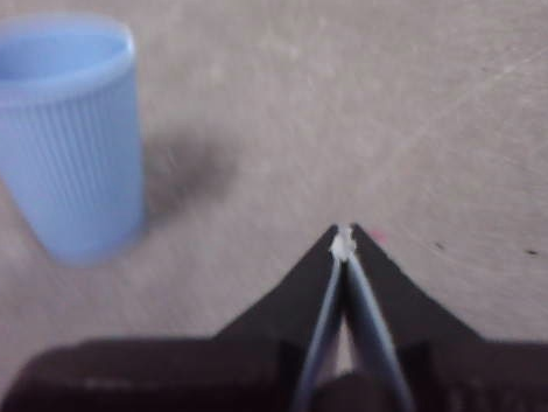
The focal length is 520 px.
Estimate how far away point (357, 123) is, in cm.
41.1
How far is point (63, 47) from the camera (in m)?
0.284
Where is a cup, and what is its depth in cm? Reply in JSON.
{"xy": [60, 139], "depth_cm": 23.6}
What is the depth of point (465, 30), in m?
0.573
